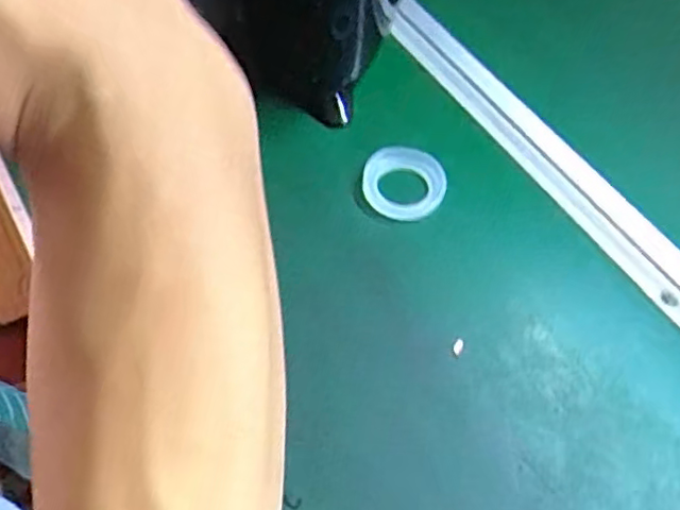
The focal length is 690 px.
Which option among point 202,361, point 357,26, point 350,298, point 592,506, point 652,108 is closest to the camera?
point 202,361

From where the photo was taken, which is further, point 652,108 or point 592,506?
point 652,108

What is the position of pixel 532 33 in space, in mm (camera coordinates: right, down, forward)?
(209, -240, 742)

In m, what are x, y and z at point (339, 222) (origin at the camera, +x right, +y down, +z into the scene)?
(0.000, -0.022, 0.469)

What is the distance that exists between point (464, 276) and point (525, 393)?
0.281ft

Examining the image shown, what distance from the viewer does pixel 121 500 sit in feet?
0.457

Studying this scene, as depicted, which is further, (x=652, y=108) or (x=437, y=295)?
(x=652, y=108)

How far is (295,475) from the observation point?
0.377 m

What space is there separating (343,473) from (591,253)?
0.759ft

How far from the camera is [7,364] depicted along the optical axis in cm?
46.9

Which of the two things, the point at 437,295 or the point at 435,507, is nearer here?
the point at 435,507

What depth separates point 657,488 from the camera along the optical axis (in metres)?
0.380

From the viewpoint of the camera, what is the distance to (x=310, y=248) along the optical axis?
45.7cm

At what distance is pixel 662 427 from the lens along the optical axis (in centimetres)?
40.1

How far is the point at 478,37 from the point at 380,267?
39.1 centimetres

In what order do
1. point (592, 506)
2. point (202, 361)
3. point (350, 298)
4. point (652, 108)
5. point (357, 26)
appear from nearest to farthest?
point (202, 361)
point (592, 506)
point (350, 298)
point (357, 26)
point (652, 108)

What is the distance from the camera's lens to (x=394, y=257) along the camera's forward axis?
459 millimetres

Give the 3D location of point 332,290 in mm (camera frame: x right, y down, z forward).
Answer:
(-5, 23, 439)

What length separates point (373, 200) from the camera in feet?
1.584

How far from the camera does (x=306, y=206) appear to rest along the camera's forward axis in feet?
1.554

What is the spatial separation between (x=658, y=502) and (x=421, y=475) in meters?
0.130

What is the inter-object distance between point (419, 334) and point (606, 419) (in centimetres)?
12.0

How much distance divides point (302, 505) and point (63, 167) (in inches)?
10.56
